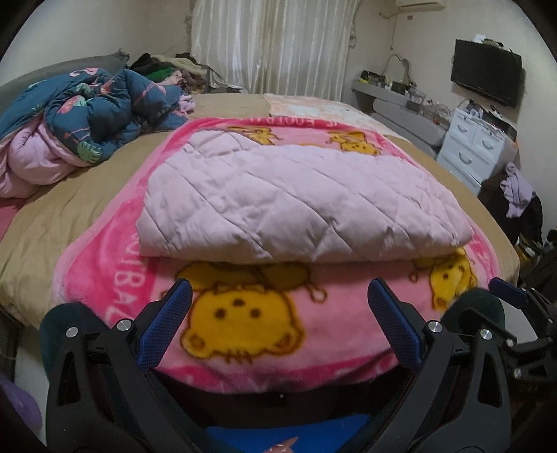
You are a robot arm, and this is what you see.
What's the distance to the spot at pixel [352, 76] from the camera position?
approx. 242.6 centimeters
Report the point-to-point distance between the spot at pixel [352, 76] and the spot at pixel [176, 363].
approx. 338.8 centimeters
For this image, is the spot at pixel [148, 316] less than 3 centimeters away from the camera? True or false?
false
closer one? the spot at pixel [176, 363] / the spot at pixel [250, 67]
the spot at pixel [176, 363]
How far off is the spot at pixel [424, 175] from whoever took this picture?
approx. 38.1 centimeters
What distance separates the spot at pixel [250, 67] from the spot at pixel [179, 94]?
approx. 181.9 centimeters
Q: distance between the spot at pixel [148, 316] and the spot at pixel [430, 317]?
approx. 35.2 centimeters
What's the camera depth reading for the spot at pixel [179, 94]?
approx. 87.5 centimeters
